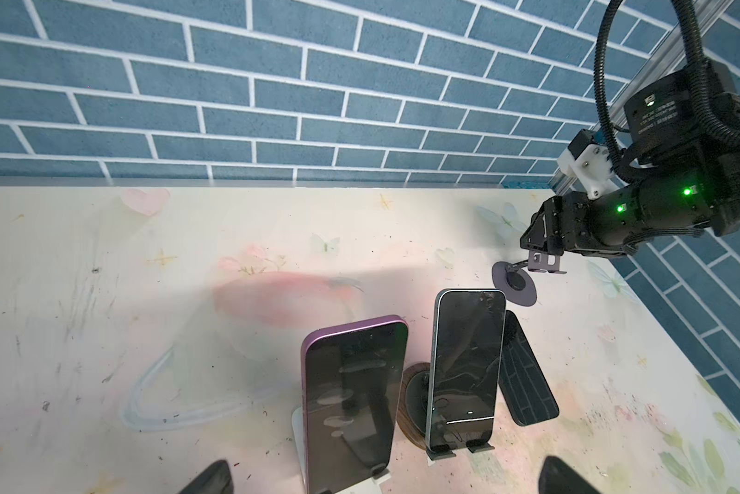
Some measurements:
### What would a ruler say the pale-edged phone at (467,318) is, lengthwise?
0.144 m.

